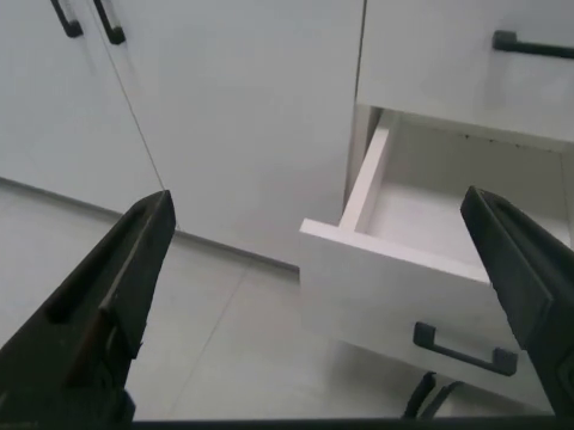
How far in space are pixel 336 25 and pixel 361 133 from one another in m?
0.146

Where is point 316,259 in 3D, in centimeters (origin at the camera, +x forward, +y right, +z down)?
(39.4, 2.7, 4.4)

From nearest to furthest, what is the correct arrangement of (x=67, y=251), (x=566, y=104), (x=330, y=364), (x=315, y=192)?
(x=566, y=104) → (x=315, y=192) → (x=330, y=364) → (x=67, y=251)

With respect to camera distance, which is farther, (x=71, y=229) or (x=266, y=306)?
(x=71, y=229)

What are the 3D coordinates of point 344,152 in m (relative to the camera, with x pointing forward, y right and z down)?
(0.571, 0.081, -0.090)

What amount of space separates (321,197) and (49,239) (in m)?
0.767

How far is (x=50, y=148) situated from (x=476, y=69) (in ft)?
2.681

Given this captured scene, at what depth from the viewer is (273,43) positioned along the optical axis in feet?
1.598

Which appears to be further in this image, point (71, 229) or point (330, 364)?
point (71, 229)

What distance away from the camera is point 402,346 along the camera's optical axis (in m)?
0.462

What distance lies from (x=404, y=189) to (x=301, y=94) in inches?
9.15

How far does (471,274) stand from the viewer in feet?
1.108

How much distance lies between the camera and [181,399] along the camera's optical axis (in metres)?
0.777

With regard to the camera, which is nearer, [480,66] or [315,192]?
[480,66]

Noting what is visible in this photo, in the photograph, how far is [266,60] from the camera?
1.666 feet

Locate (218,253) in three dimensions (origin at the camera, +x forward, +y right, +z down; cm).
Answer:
(98.3, -17.3, 9.4)

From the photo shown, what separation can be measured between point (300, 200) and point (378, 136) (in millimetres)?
201

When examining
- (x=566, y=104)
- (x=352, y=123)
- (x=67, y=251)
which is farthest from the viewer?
(x=67, y=251)

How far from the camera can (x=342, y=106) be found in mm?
518

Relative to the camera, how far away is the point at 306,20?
451 mm

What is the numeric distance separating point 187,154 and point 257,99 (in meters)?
0.202

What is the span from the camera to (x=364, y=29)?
0.437 meters

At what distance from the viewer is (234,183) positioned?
708 millimetres
